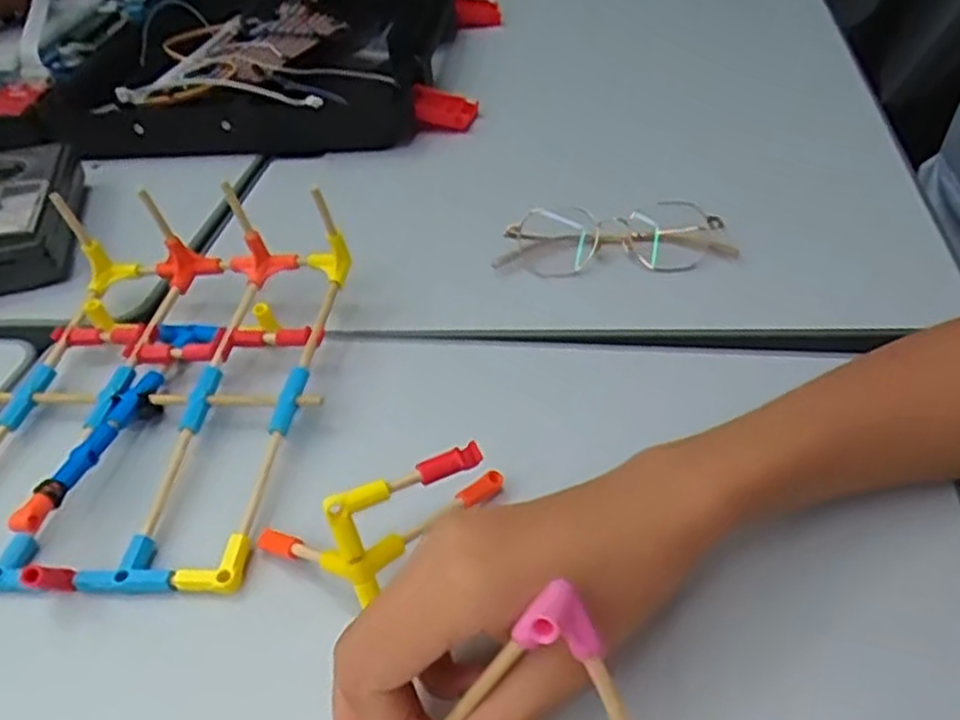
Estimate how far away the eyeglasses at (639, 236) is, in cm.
47.9
